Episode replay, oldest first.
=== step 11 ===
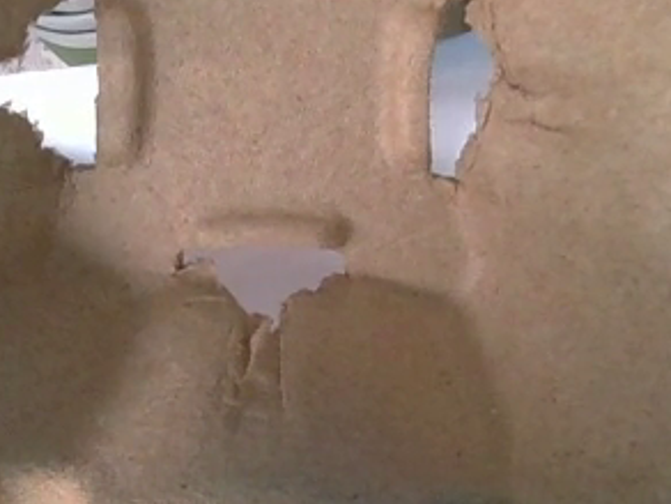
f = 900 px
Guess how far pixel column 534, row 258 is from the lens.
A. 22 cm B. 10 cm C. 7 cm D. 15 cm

B.

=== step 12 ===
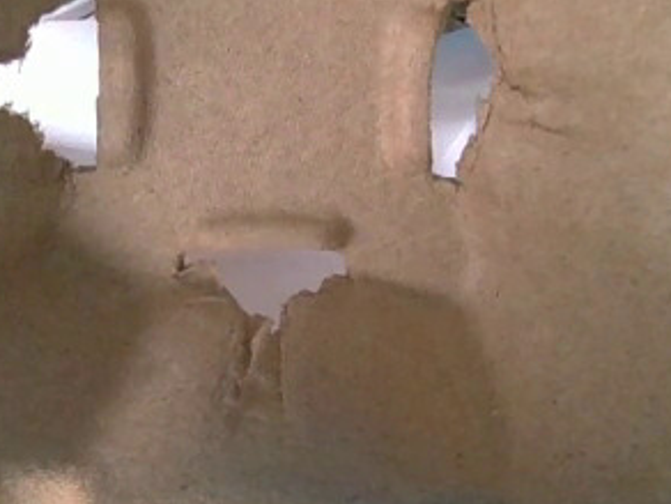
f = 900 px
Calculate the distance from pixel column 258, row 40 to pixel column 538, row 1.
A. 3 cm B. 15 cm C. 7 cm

A.

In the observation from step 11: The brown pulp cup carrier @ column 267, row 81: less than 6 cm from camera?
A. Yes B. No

B.

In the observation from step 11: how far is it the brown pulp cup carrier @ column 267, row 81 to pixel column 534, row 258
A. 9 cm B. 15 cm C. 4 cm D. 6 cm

C.

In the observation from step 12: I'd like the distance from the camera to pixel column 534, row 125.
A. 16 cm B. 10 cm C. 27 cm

B.

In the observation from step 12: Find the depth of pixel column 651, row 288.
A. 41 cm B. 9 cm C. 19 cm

B.

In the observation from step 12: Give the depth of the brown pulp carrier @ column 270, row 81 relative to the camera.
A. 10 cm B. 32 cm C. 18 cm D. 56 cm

A.

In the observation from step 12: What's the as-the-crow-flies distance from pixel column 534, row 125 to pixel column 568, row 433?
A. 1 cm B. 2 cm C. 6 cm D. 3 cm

D.

